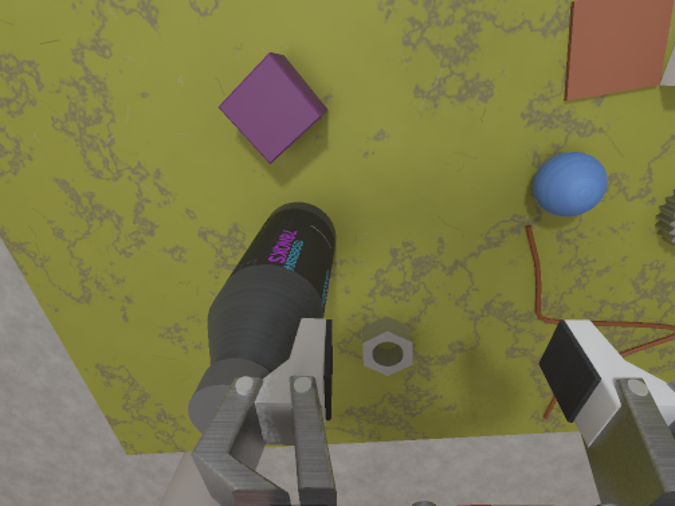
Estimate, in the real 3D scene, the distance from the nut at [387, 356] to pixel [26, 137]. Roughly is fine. approx. 31 cm
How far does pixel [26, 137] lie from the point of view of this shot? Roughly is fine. approx. 26 cm
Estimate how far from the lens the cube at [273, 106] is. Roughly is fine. approx. 20 cm
